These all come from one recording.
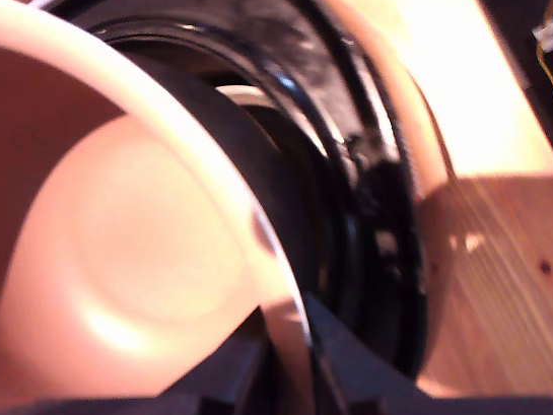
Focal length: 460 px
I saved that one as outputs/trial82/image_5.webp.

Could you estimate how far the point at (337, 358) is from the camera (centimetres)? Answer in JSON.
{"estimate_cm": 9}

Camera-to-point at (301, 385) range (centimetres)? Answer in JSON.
{"estimate_cm": 10}

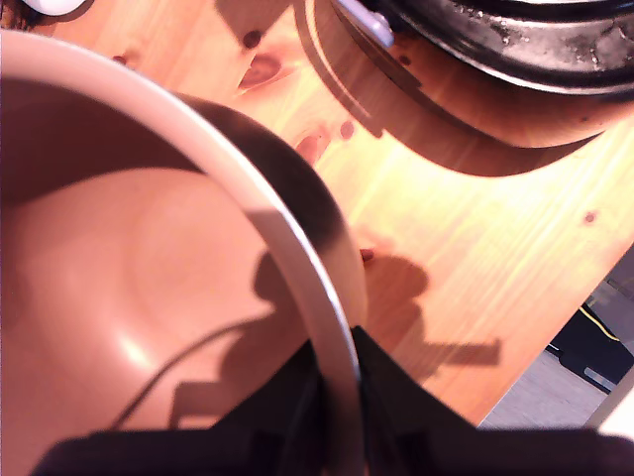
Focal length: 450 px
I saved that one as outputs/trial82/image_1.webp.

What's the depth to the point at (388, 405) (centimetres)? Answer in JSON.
{"estimate_cm": 9}

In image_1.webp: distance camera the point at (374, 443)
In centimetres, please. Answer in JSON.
{"estimate_cm": 9}

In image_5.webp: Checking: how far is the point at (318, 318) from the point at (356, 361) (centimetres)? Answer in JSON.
{"estimate_cm": 2}

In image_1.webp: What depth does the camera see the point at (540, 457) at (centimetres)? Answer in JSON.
{"estimate_cm": 5}

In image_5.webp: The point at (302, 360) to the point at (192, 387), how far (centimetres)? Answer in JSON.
{"estimate_cm": 3}

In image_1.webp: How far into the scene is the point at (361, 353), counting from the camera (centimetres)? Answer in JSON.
{"estimate_cm": 11}

